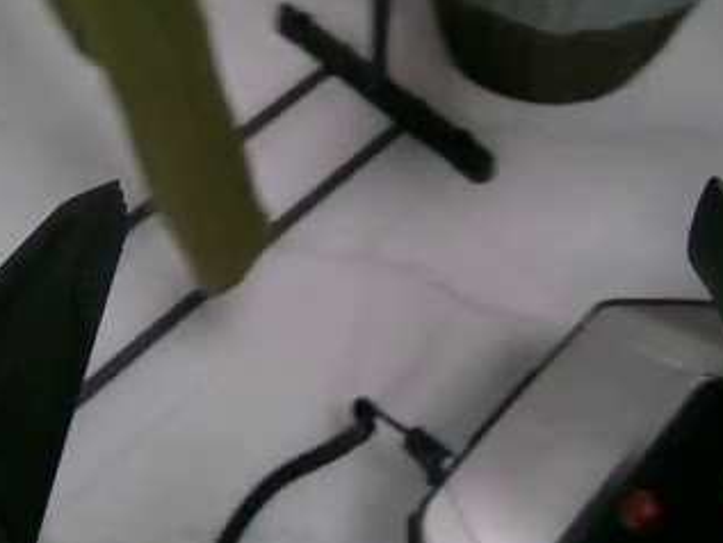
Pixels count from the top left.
Operator: Who is nearer to the camera, pixel (x=325, y=240) or pixel (x=165, y=83)?
[A] pixel (x=165, y=83)
[B] pixel (x=325, y=240)
Robot: [A]
Operator: Checking: how far is pixel (x=356, y=503) from my camera right now?
[A] 466 mm
[B] 267 mm
[C] 815 mm
Robot: [C]
Operator: Does pixel (x=521, y=416) appear deeper in the image than pixel (x=265, y=300)?
[A] Yes
[B] No
Robot: [B]
Operator: Compute the depth of pixel (x=432, y=509) in camera coordinates.
[A] 274 mm
[B] 574 mm
Robot: [B]
